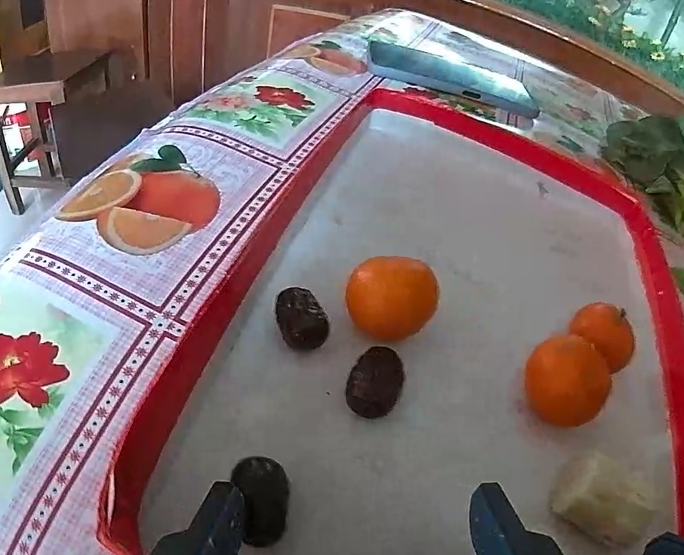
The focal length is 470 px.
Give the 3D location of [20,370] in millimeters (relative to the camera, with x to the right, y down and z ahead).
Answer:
(-123, 29, 144)

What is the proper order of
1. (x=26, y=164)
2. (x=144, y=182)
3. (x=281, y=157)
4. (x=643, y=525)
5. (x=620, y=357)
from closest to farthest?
(x=643, y=525) < (x=620, y=357) < (x=144, y=182) < (x=281, y=157) < (x=26, y=164)

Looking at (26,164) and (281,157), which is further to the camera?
(26,164)

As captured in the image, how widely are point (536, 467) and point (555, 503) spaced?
1.8cm

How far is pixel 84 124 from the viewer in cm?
81.9

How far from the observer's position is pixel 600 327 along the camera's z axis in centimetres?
18.3

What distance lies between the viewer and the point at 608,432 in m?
0.17

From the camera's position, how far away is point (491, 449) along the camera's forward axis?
15.8 centimetres

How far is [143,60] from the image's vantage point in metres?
1.21

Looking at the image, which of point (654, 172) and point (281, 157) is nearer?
point (281, 157)

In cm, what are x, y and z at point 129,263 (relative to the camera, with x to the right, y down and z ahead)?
(-9.1, -0.9, 18.7)

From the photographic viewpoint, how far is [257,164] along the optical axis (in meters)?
0.25

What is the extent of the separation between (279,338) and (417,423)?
6.1 cm

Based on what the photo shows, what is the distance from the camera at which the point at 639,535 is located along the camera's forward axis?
11.9cm

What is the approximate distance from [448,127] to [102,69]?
1.25m

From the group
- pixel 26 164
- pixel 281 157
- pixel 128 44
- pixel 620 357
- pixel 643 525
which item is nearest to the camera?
pixel 643 525

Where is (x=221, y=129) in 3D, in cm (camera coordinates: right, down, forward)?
(-7.2, -9.3, 26.8)

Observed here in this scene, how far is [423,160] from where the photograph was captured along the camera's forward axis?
0.953ft

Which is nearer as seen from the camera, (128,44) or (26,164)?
(128,44)

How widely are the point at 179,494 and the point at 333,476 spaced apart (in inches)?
2.00

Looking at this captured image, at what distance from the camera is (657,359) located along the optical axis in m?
0.20

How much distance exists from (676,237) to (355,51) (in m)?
0.33

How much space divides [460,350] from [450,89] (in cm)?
28.9
